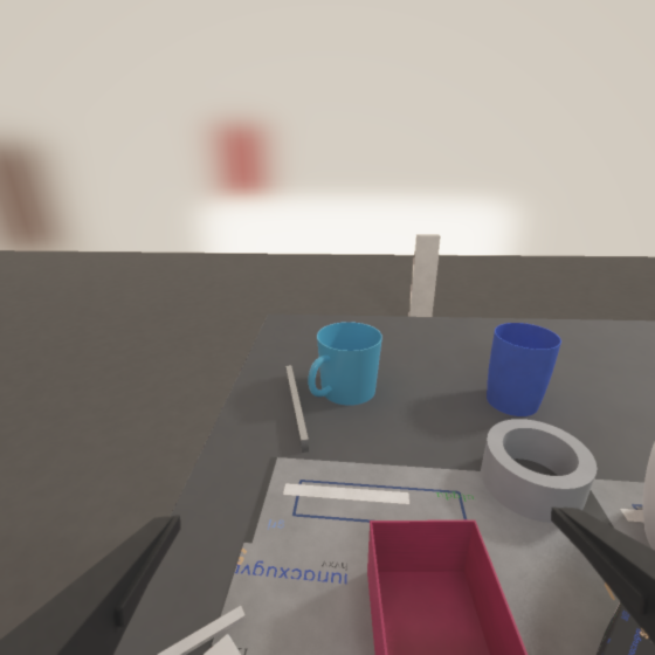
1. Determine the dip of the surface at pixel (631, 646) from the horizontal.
roughly 0 degrees
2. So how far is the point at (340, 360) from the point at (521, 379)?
roughly 9.7 in
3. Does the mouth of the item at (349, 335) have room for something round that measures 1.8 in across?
yep
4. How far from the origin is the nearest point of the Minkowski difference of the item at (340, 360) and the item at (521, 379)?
roughly 6.2 in
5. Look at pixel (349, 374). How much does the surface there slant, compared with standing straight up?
roughly 4 degrees
